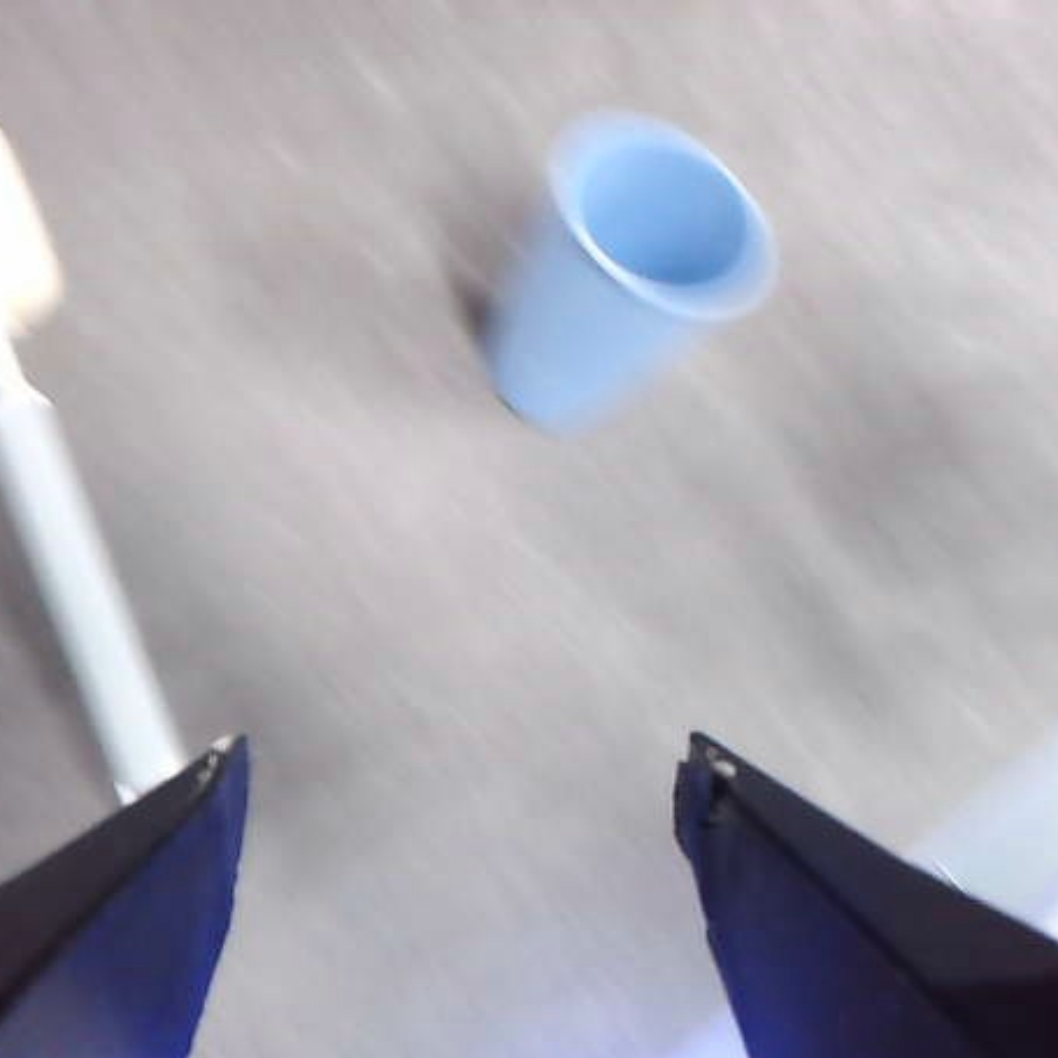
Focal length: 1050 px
Identify whichever of the cup at (647,245) and the handle at (12,412) lies farther from the camera. -> the cup
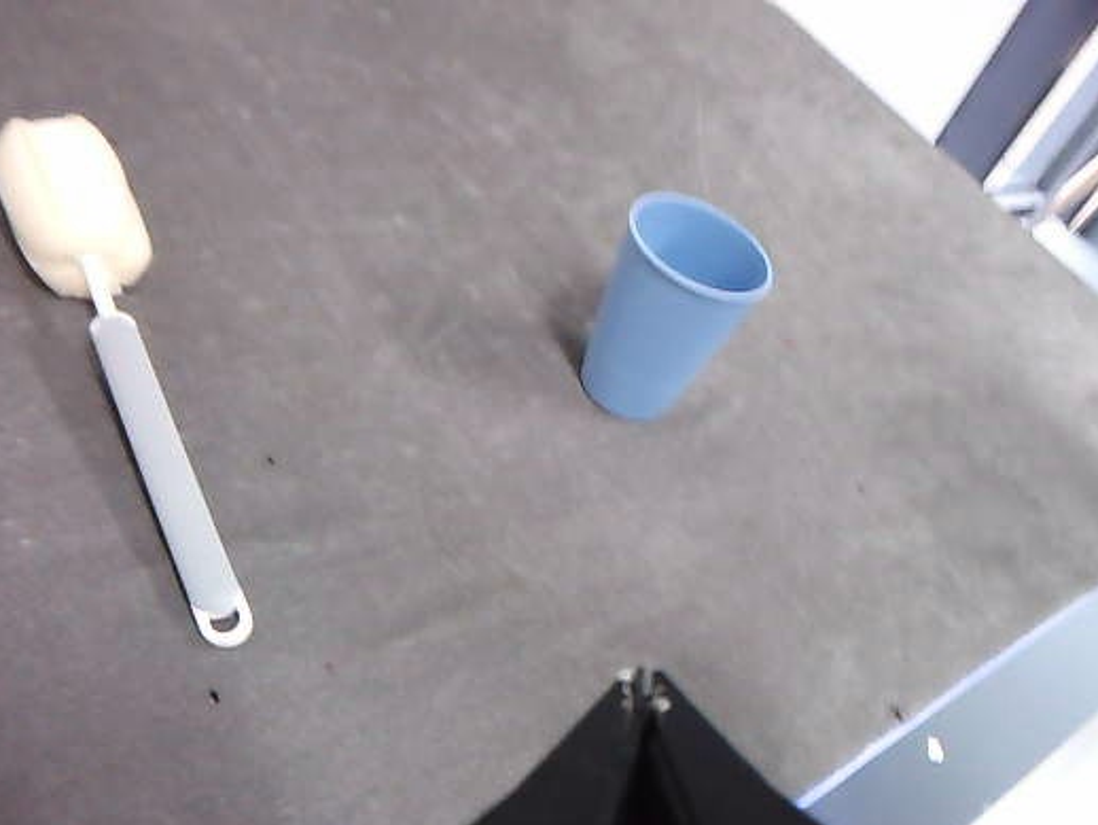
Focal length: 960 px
Identify whichever of the handle at (215,594) and the cup at (658,327) lies farther from the camera. -> the cup
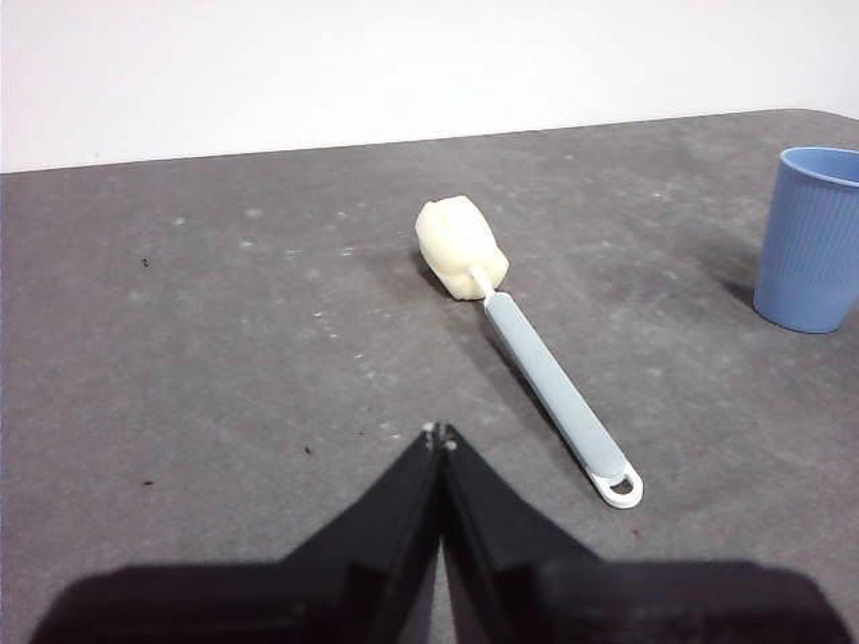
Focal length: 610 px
Identify whichever of the cup at (807,289) and the handle at (595,448) lies farther from the camera. -> the cup
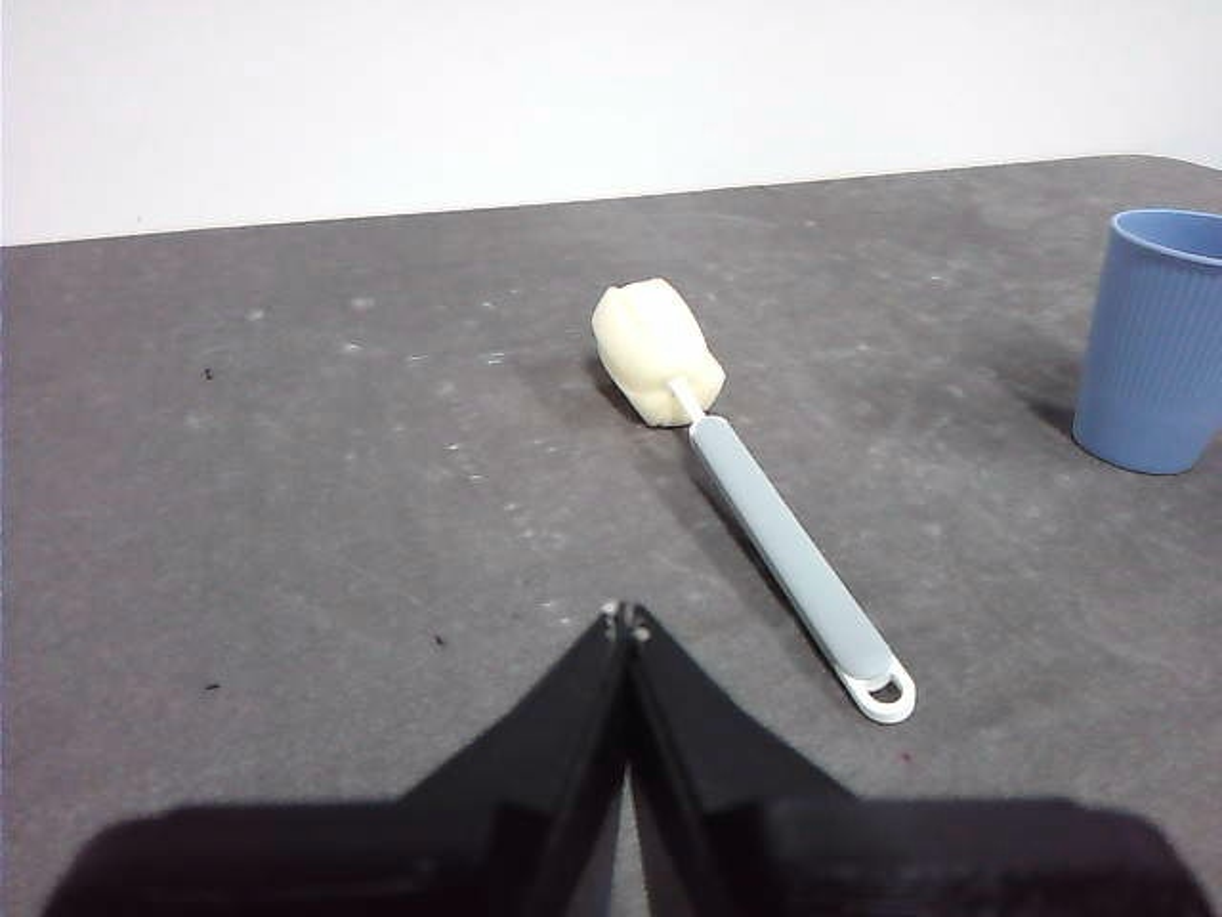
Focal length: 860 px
Identify whichever of the cup at (1148,415) and the handle at (850,640) lies farther from the camera. -> the cup
